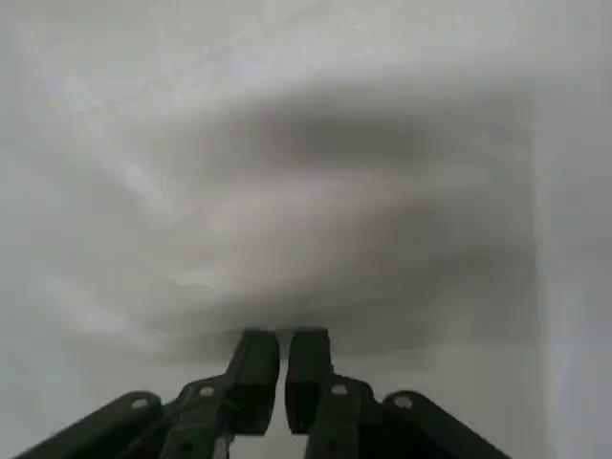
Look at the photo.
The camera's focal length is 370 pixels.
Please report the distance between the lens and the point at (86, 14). Roughly 13.4 cm.
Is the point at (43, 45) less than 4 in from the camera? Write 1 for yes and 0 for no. 0
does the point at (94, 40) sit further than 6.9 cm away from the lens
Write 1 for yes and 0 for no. 1
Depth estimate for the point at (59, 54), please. Around 13.9 cm.
